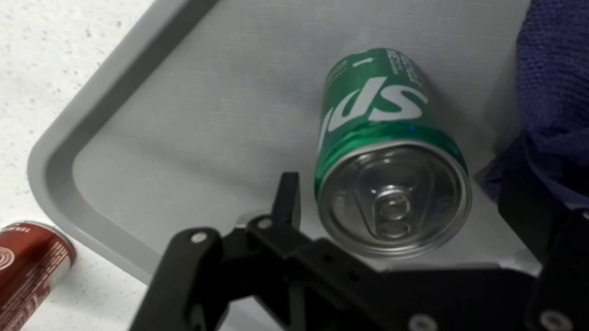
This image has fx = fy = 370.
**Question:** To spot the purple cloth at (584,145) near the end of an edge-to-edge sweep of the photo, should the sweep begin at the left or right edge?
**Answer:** left

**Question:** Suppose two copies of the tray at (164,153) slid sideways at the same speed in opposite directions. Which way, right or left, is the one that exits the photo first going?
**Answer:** left

